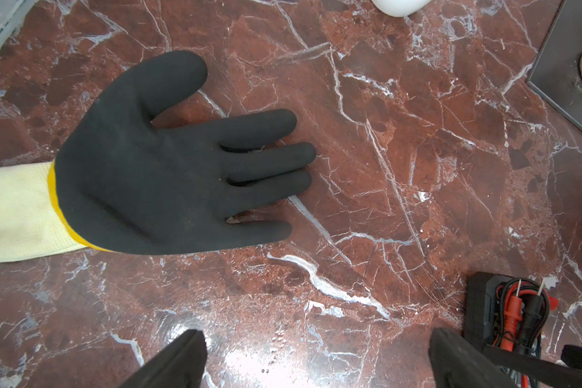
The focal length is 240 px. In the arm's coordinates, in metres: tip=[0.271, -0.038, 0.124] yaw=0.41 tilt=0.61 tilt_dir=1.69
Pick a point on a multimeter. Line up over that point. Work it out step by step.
Multimeter: at (505, 315)
Where the gripper would land: (291, 284)
Error right in the image ≈ 0.179 m
Error up in the image ≈ -0.024 m
Image right, in the arm's axes = (cos(yaw), sin(yaw)) = (cos(0.41), sin(0.41)) = (0.917, 0.399)
Image up, in the arm's axes = (-sin(yaw), cos(yaw)) = (-0.399, 0.917)
Move = error right × image right + error up × image up = 0.179 × (0.917, 0.399) + (-0.024) × (-0.399, 0.917) = (0.174, 0.049) m
New position = tip + move = (0.271, -0.038) + (0.174, 0.049) = (0.445, 0.011) m
Distance to move = √(0.174² + 0.049²) = 0.181 m
Lined up before the move (within 0.02 m)? 0.181 ≥ 0.02, so no
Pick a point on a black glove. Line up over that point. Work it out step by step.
Black glove: at (164, 162)
Where the gripper would land: (291, 284)
Error right in the image ≈ -0.093 m
Error up in the image ≈ 0.088 m
Image right, in the arm's axes = (cos(yaw), sin(yaw)) = (cos(0.41), sin(0.41)) = (0.917, 0.399)
Image up, in the arm's axes = (-sin(yaw), cos(yaw)) = (-0.399, 0.917)
Move = error right × image right + error up × image up = -0.093 × (0.917, 0.399) + 0.088 × (-0.399, 0.917) = (-0.120, 0.044) m
New position = tip + move = (0.271, -0.038) + (-0.120, 0.044) = (0.151, 0.006) m
Distance to move = √((-0.120)² + 0.044²) = 0.128 m
Lined up before the move (within 0.02 m)? 0.128 ≥ 0.02, so no
